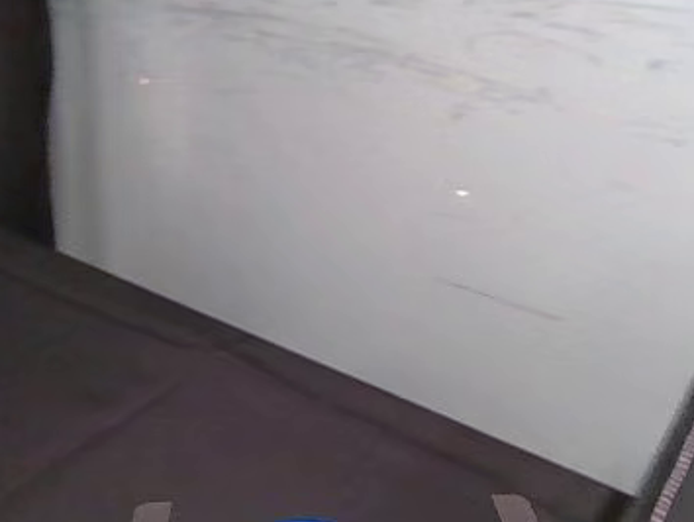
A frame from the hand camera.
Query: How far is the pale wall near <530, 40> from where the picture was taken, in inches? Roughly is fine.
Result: Depth: 25 in.
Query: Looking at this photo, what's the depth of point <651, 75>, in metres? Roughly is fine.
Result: Point <651, 75> sits about 0.59 m away.
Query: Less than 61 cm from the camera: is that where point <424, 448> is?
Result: Yep
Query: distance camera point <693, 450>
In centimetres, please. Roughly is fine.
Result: The depth is 30 cm.
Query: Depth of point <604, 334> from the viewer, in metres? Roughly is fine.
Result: About 0.67 m.
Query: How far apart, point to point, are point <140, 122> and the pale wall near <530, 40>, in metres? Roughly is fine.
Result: Roughly 0.47 m in a straight line.
